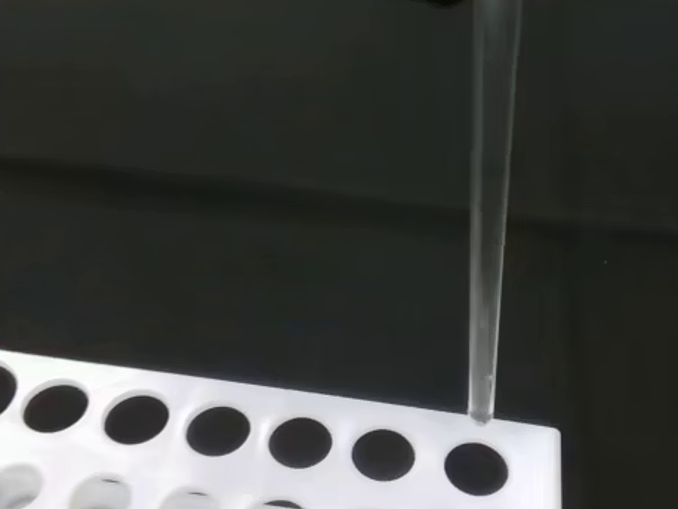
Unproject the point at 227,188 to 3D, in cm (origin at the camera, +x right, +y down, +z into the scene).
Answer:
(-6.6, -3.9, 54.0)

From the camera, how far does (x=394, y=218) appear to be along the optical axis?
524 millimetres

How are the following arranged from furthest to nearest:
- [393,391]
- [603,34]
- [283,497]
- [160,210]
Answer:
[603,34] > [160,210] > [393,391] > [283,497]

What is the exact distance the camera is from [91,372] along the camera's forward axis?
335 mm

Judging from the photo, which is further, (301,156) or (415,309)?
(301,156)

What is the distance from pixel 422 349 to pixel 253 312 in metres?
0.089

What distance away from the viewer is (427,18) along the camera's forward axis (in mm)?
694

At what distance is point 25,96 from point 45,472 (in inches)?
14.28

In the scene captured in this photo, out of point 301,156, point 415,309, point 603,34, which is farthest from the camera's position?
point 603,34

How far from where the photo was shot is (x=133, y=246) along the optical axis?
503 mm

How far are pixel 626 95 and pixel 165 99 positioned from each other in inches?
12.50

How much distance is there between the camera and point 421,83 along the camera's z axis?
0.628m

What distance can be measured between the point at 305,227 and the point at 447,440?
0.227 m

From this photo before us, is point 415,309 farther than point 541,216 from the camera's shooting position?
No

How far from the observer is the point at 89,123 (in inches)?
22.96

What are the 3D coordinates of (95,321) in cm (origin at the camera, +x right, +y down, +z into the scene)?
(-12.1, 3.3, 46.2)

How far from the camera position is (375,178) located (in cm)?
55.0

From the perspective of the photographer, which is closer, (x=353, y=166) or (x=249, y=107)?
(x=353, y=166)

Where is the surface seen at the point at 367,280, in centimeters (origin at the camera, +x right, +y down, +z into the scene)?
(1.6, 1.4, 48.6)

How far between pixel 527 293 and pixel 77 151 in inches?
11.23

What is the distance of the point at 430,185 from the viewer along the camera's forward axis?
54.6 cm

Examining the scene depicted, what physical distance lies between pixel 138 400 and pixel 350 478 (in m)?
0.086

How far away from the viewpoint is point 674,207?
53.6 centimetres
